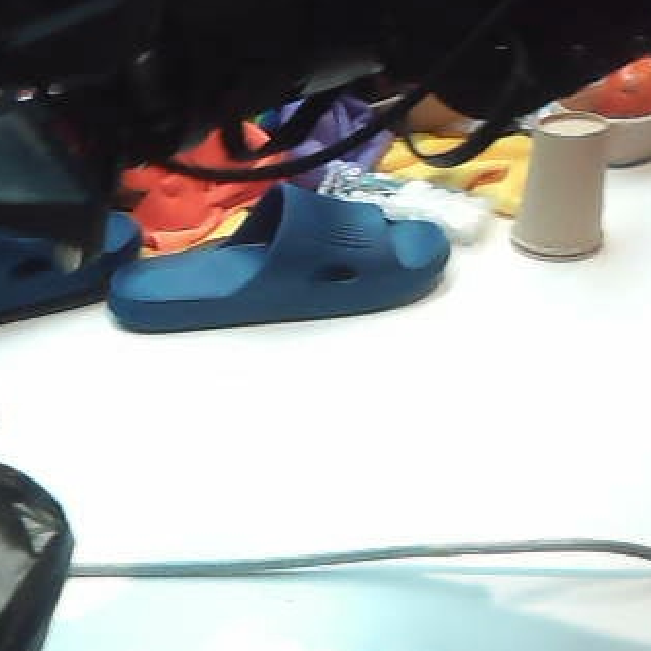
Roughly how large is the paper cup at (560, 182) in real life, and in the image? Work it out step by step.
True size: about 11.4 cm
Endpoints: (555, 257), (565, 114)
Size in the image = sqrt((565 - 555)^2 + (257 - 114)^2) = 143 px
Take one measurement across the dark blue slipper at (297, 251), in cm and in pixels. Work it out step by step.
True size: about 26.8 cm
Endpoints: (123, 267), (444, 239)
Size in the image = sqrt((444 - 123)^2 + (267 - 239)^2) = 322 px
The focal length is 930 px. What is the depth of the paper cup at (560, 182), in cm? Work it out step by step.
Distance from the camera = focal length * true size / size in the image = 930 * 11.4 / 143 = 74.1 cm
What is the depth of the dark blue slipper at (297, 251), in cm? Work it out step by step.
Distance from the camera = focal length * true size / size in the image = 930 * 26.8 / 322 = 77.4 cm
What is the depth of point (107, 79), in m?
0.288
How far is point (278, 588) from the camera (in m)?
0.512
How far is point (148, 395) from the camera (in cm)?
67.8
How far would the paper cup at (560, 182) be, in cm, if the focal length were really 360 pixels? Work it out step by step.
Distance from the camera = focal length * true size / size in the image = 360 * 11.4 / 143 = 28.7 cm
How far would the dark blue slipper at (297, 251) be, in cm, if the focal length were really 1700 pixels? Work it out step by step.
Distance from the camera = focal length * true size / size in the image = 1700 * 26.8 / 322 = 141.5 cm
